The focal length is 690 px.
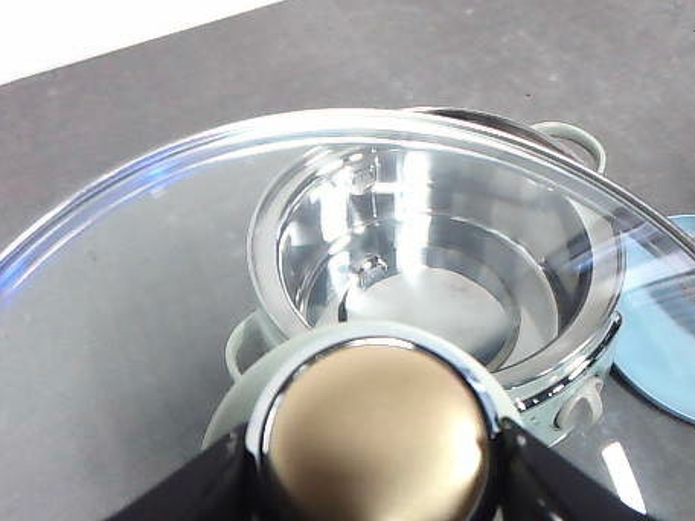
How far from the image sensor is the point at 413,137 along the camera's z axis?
210 mm

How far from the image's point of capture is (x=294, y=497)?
0.106 metres

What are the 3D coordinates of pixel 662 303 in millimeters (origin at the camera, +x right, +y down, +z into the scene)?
(244, 34, 528)

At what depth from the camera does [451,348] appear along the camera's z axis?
0.121 meters

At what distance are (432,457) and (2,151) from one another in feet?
2.409

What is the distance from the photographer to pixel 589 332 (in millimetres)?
400

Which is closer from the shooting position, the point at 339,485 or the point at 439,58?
the point at 339,485

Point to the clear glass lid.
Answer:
[61,364]

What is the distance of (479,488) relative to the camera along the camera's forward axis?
4.22 inches

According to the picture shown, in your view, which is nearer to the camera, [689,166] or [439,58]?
[689,166]

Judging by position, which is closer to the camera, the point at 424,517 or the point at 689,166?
the point at 424,517

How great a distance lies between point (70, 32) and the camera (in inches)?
30.55

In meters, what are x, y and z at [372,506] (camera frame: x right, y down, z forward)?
(0.004, 0.038, 0.104)

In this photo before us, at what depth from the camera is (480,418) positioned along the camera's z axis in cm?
11.2

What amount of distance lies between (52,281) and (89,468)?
0.616ft

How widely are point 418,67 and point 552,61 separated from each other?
0.145 m

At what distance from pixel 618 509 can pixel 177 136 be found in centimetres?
68.6

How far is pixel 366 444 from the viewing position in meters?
0.108

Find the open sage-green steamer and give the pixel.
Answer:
(433, 262)
